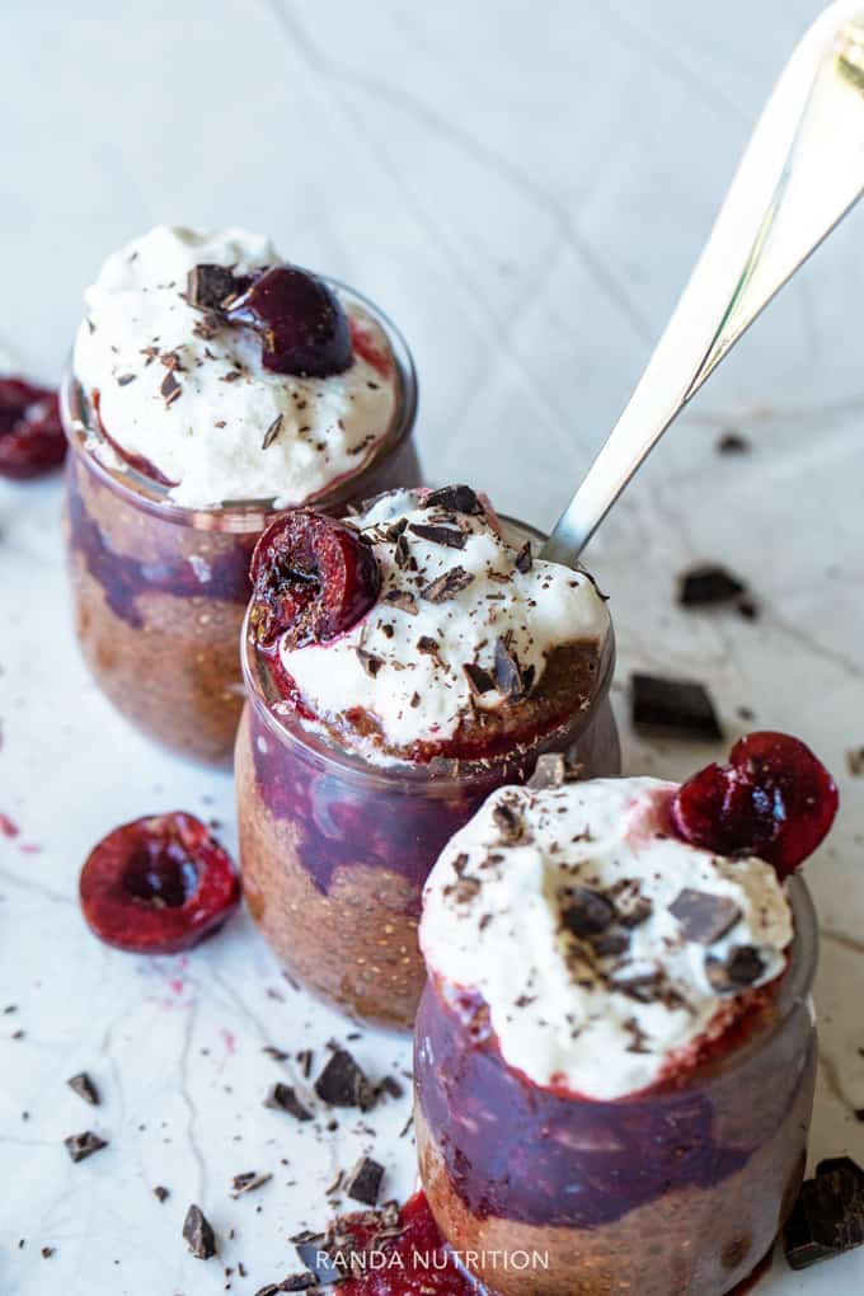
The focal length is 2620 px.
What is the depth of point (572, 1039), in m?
0.391
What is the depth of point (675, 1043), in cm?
39.1
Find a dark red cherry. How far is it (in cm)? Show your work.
Location: (759, 802)
Endpoints: (672, 815), (836, 792)
Size in pixels = √((836 - 672)² + (815 - 792)²) = 166 px
True size ≈ 2.6 cm
Distance from the camera = focal length · true size / size in pixels = 2620 · 2.6 / 166 = 41.0 cm
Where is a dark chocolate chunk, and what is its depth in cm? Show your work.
Location: (674, 707)
Endpoints: (634, 691), (722, 729)
Size in pixels = √((722 - 634)² + (729 - 691)²) = 96 px
True size ≈ 2.0 cm
Distance from the camera = focal length · true size / size in pixels = 2620 · 2.0 / 96 = 54.6 cm
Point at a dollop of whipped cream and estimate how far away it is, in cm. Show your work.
Location: (599, 931)
Endpoints: (427, 886), (773, 978)
Size in pixels = √((773 - 427)² + (978 - 886)²) = 358 px
True size ≈ 5.4 cm
Distance from the camera = focal length · true size / size in pixels = 2620 · 5.4 / 358 = 39.5 cm
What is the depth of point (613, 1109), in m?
0.395
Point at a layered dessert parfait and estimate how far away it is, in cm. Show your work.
Location: (399, 719)
Endpoints: (306, 980), (480, 498)
Size in pixels = √((480 - 306)² + (980 - 498)²) = 512 px
True size ≈ 8.6 cm
Distance from the camera = focal length · true size / size in pixels = 2620 · 8.6 / 512 = 44.0 cm
